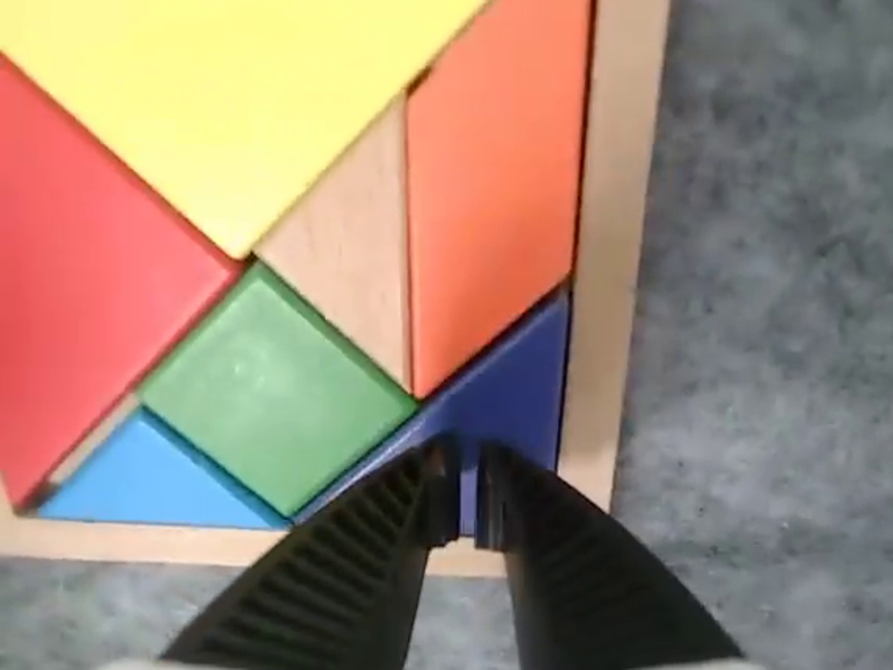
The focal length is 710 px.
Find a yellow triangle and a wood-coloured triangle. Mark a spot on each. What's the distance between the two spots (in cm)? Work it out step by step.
Yellow triangle: at (236, 77), depth ≈ 10.3 cm
Wood-coloured triangle: at (352, 259), depth ≈ 11.2 cm
Gap in the image plane ≈ 2.9 cm
Depth gap = 11.2 - 10.3 = 0.9 cm
Distance = sqrt(gap in the image plane^2 + depth gap^2) = sqrt(2.9^2 + 0.9^2) = 3.0 cm
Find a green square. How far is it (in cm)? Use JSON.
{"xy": [274, 384], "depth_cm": 12.0}
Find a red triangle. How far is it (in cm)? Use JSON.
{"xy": [78, 280], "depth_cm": 11.6}
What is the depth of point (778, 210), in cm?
11.6
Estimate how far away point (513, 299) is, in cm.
11.4
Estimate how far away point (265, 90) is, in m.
0.103
